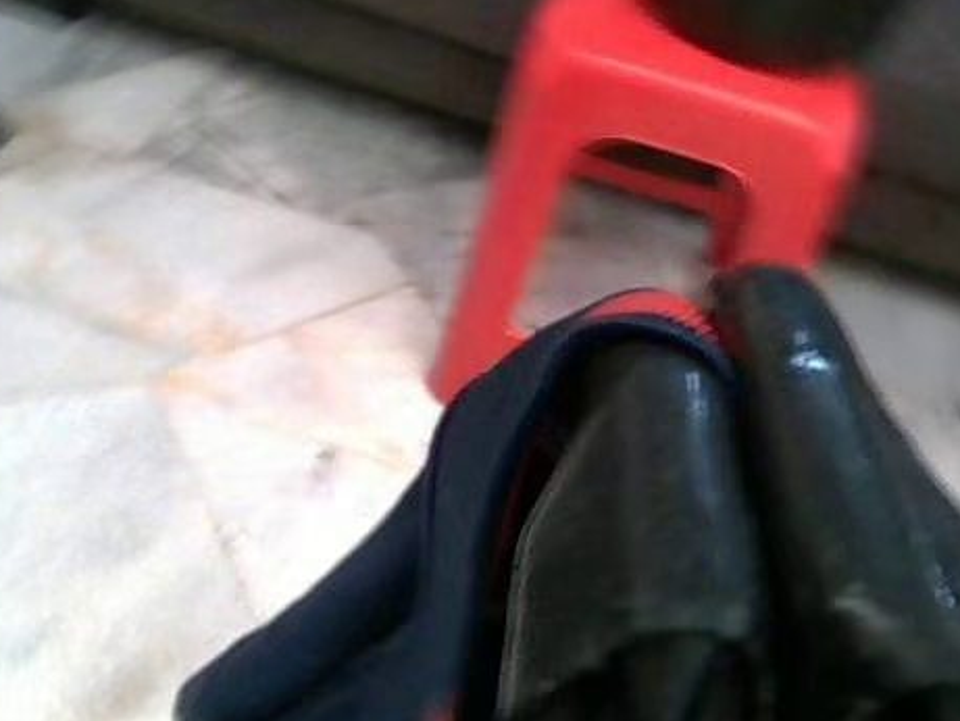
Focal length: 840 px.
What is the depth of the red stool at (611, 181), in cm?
72.1
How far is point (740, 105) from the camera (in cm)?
66.3
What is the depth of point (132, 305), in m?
0.910
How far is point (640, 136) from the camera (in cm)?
69.2
